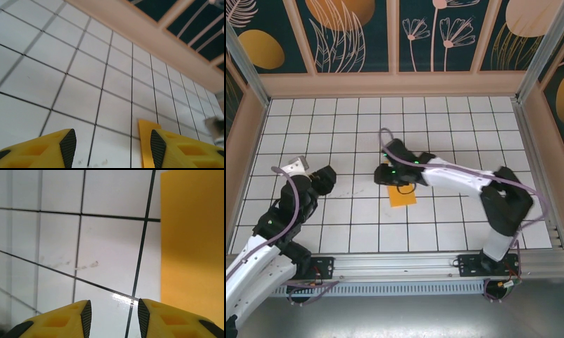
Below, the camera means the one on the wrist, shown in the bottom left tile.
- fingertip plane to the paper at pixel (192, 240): 6.6cm
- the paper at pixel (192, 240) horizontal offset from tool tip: 8.2cm to the right
